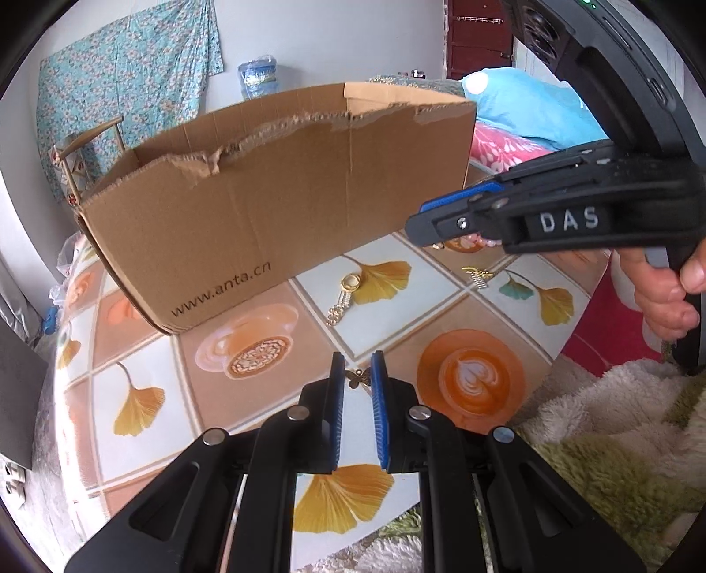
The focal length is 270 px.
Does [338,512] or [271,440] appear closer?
[271,440]

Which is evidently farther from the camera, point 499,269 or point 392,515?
point 499,269

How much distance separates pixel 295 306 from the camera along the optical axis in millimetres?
179

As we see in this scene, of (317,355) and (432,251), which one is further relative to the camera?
(432,251)

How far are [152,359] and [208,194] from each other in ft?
0.407

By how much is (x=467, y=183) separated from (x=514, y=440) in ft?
0.981

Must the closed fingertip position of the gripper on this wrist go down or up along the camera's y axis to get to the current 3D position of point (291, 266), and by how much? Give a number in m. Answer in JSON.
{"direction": "up", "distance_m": 0.057}

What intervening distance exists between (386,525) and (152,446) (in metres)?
0.138

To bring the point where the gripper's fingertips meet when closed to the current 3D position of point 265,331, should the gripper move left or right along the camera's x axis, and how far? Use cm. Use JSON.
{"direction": "left", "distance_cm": 5.6}

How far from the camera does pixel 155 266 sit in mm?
125

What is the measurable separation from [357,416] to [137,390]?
150 mm

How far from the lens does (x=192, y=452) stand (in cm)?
5.7

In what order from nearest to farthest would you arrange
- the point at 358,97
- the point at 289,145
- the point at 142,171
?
the point at 142,171, the point at 289,145, the point at 358,97

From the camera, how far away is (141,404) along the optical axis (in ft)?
0.421

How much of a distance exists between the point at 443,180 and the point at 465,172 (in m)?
0.033

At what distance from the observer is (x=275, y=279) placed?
188 millimetres

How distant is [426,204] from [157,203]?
15.0 cm

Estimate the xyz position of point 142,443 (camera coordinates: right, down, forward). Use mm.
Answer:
(-130, 90, 111)

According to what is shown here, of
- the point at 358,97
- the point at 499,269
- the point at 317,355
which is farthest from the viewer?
the point at 358,97

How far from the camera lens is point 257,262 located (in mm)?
169

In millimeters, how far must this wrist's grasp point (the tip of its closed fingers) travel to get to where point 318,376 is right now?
26

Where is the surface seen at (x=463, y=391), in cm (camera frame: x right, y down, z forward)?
(6.0, 5.1, 13.3)

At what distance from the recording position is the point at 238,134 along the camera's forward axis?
0.895 feet

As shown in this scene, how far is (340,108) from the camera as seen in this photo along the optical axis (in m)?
0.319

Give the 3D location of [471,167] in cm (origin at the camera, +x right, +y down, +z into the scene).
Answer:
(15.9, -17.5, 31.1)

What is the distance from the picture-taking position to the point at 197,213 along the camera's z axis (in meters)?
0.122

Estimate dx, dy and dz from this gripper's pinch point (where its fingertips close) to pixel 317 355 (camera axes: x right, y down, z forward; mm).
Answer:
(-21, -1, 24)
